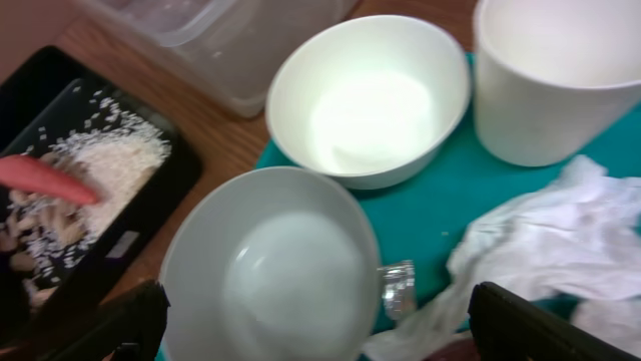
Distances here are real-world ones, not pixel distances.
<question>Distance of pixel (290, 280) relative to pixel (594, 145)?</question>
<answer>19.5cm</answer>
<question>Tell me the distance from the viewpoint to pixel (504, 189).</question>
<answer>19.0cm</answer>
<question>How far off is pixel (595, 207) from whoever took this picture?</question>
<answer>15.2cm</answer>
